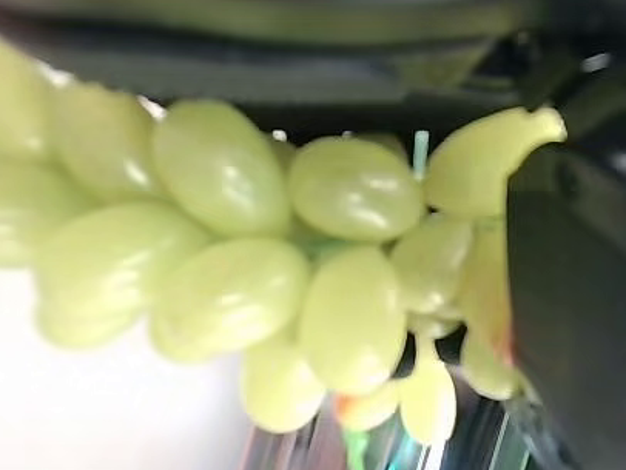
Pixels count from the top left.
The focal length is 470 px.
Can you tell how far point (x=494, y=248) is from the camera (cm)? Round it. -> 9 cm.
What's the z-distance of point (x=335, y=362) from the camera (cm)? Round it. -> 10 cm.
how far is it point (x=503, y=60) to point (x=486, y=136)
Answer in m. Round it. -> 0.03 m.
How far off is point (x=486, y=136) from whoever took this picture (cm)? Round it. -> 9 cm.
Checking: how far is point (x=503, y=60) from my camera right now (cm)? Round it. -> 6 cm.
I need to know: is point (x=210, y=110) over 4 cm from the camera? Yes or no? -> Yes.
